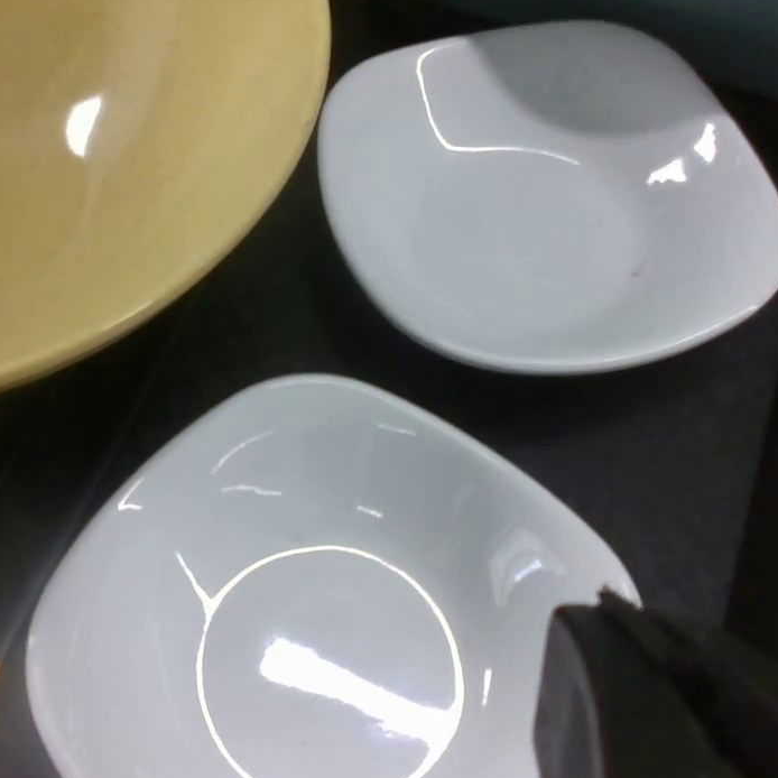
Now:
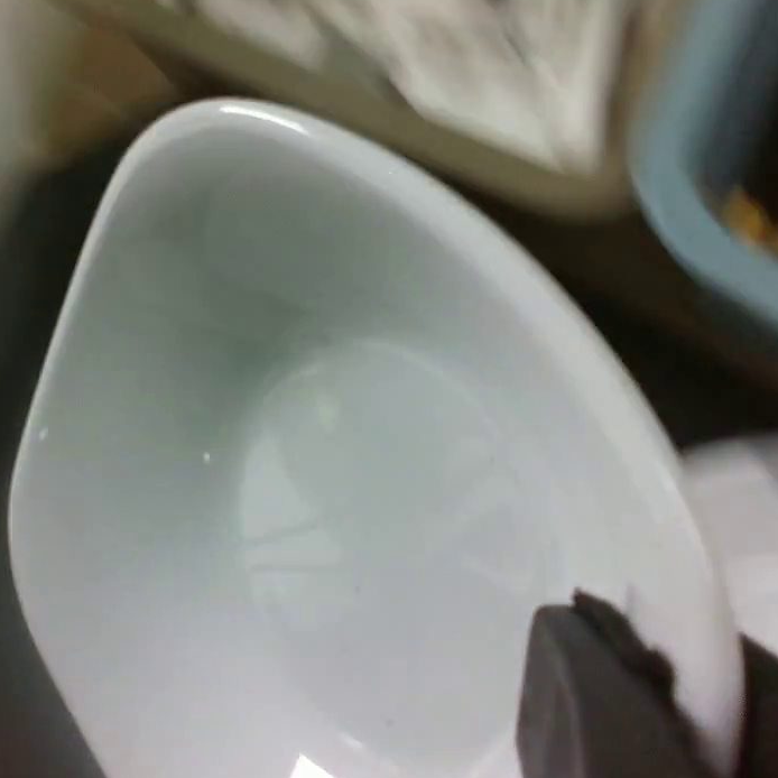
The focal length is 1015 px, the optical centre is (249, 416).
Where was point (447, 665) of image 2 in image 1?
out of view
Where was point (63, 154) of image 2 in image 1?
out of view
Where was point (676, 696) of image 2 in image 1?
on the gripper
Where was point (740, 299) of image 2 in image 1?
out of view
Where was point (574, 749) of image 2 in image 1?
on the gripper
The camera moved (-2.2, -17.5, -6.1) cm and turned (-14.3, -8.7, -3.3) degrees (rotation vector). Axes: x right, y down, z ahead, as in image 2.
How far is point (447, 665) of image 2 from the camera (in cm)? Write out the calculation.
Same point in image 1: out of view, so can't triangulate
Estimated depth ≈ 15.4 cm
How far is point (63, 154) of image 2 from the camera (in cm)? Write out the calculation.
Same point in image 1: out of view, so can't triangulate
Estimated depth ≈ 41.7 cm
